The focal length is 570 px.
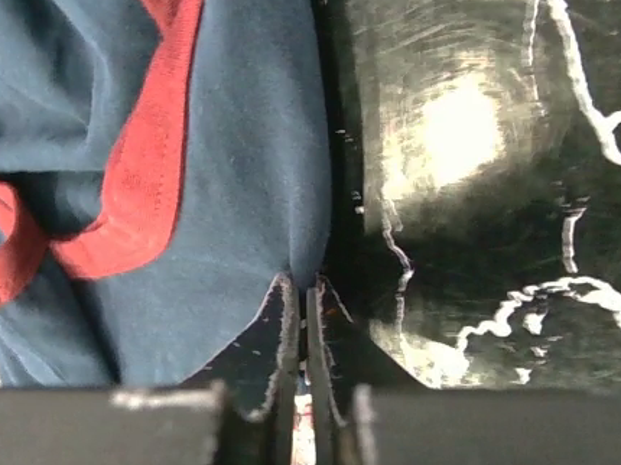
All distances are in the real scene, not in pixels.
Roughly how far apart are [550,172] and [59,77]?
146mm

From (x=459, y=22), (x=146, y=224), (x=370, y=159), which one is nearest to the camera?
(x=459, y=22)

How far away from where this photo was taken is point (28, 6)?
6.90 inches

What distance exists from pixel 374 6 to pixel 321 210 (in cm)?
4.6

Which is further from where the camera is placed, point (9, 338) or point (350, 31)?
point (9, 338)

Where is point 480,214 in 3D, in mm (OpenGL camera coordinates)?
(35, 4, -118)

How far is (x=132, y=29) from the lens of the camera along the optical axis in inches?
5.69

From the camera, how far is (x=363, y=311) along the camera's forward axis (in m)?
0.147

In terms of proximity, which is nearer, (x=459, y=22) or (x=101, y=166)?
(x=459, y=22)

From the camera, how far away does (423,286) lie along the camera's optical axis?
0.436ft

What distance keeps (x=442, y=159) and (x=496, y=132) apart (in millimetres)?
13

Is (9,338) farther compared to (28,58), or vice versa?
(9,338)

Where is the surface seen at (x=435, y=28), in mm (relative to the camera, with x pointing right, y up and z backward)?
(24, 40, -109)

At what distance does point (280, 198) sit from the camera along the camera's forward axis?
13.5 cm

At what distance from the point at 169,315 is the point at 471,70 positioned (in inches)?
4.87

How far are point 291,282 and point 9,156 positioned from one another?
13.3 cm

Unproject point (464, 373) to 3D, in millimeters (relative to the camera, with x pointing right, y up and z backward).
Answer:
(36, -33, -135)

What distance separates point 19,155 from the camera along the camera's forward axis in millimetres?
201

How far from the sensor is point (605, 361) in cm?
11.3

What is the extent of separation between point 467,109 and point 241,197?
0.189 feet

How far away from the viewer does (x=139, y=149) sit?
0.502 feet

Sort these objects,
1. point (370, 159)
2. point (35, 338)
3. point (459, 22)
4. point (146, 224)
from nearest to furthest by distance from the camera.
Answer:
point (459, 22) < point (370, 159) < point (146, 224) < point (35, 338)

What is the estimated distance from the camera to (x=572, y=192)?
105 mm
